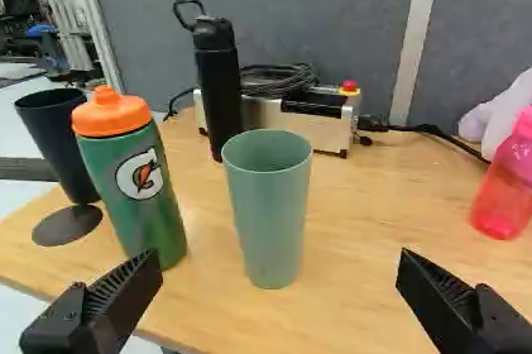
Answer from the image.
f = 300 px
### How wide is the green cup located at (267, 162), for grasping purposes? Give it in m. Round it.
Roughly 0.07 m

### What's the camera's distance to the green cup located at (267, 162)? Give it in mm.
Roughly 333 mm

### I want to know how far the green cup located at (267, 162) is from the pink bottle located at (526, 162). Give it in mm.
Roughly 301 mm

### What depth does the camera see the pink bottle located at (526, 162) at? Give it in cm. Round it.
Roughly 35 cm

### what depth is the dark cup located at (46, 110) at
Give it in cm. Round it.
Roughly 38 cm

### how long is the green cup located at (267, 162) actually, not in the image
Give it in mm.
Roughly 174 mm

